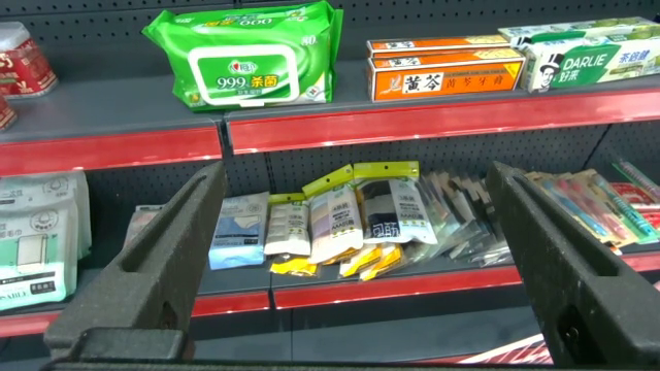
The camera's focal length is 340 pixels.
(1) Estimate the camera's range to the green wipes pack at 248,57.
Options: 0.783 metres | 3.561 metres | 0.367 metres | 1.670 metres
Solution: 0.367 metres
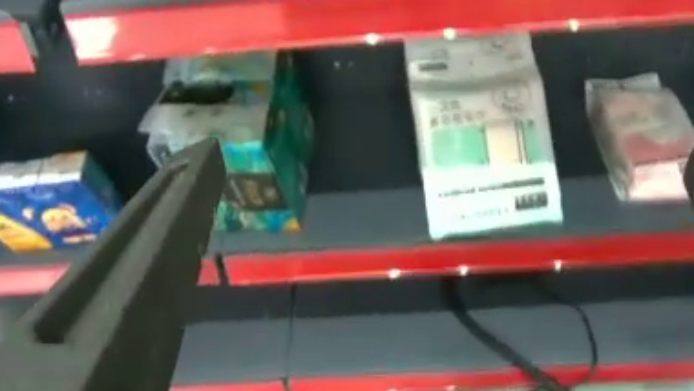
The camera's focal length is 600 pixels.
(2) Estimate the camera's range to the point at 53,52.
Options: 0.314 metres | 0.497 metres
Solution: 0.497 metres
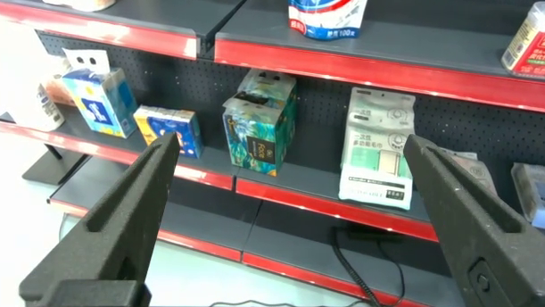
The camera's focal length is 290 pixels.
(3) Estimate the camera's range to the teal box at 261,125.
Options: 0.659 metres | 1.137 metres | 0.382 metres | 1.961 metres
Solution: 0.659 metres
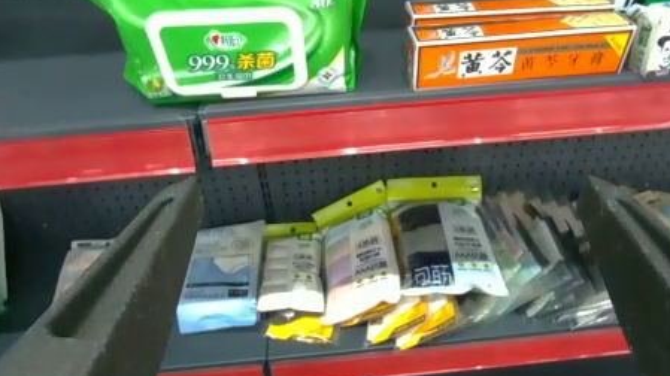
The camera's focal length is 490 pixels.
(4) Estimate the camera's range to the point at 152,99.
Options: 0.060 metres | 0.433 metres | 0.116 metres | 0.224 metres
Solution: 0.433 metres
